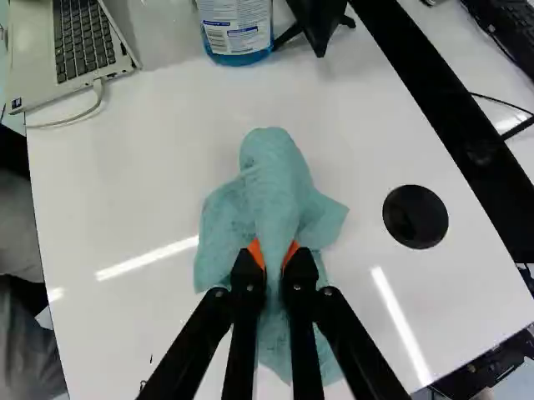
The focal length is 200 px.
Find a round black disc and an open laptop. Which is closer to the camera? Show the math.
Round black disc: at (415, 217), depth ≈ 26.8 cm
Open laptop: at (79, 42), depth ≈ 32.1 cm
Depths: 26.8 < 32.1
Closer: round black disc
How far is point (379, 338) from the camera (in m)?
0.236
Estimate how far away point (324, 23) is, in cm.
24.1
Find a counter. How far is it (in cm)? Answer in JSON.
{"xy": [124, 200], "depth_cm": 27.6}
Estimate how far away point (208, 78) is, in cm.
31.8
